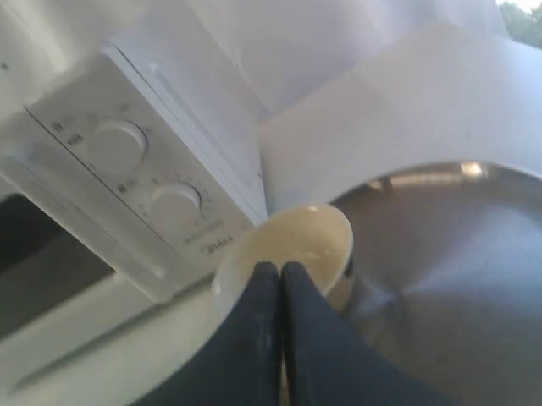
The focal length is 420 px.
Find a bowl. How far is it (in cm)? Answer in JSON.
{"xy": [308, 233], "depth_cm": 35.3}
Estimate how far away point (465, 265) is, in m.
0.28
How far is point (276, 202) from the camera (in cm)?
48.7
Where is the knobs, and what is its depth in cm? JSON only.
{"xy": [114, 148], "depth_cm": 33.4}
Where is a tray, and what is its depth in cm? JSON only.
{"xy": [450, 271], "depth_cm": 28.5}
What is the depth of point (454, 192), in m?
0.33
